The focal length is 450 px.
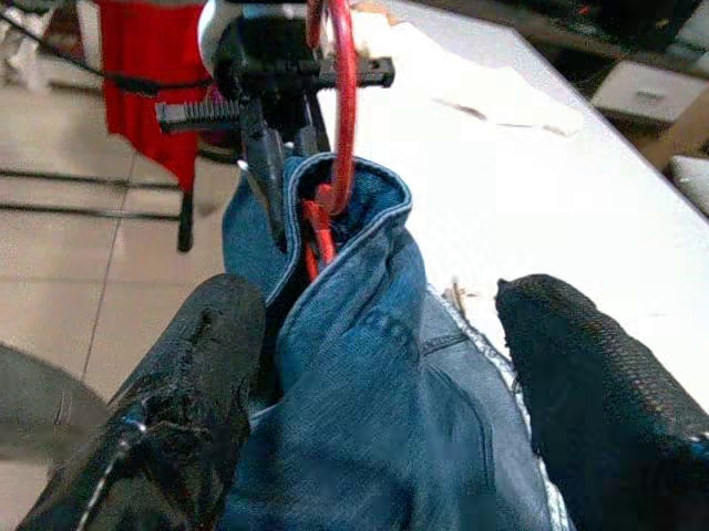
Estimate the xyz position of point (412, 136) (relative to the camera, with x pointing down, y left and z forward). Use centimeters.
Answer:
(-17.1, -8.1, 62.1)

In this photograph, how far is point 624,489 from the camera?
62 mm

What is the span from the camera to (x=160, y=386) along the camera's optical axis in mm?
62

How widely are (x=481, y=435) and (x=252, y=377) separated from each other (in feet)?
0.754

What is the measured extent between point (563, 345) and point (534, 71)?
1.032 m

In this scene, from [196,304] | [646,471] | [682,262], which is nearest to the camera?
[646,471]

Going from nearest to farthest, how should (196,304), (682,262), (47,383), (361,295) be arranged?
(196,304)
(361,295)
(47,383)
(682,262)

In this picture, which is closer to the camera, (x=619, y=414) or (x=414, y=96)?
(x=619, y=414)

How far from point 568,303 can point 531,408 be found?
0.94 inches

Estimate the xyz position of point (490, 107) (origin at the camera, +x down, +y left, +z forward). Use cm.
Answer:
(-25.3, -22.6, 74.2)

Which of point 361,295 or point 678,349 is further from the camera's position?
point 678,349

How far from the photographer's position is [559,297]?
0.279 ft

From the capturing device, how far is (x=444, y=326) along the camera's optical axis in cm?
37.2

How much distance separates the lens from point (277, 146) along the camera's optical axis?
8.01 inches

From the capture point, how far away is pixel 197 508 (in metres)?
0.061

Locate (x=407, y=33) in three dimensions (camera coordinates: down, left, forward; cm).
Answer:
(-39.1, -9.1, 76.9)

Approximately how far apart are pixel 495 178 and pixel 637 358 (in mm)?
570

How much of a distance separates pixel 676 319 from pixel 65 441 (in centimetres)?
67.2

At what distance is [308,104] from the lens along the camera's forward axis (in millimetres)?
234

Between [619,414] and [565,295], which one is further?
[565,295]

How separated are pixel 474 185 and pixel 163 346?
0.550 m

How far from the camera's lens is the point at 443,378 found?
12.19 inches

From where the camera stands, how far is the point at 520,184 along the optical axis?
2.005 ft
